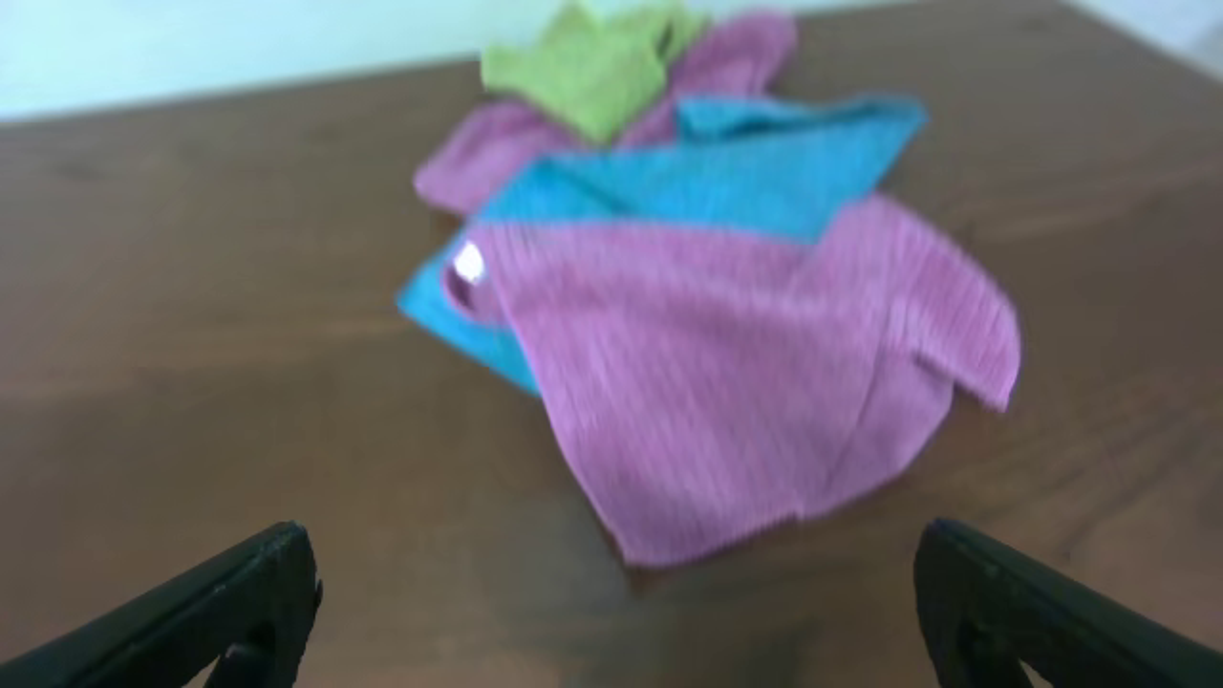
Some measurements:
Give me the longest visible dimension of the purple cloth at (750,360).
about 21.4 centimetres
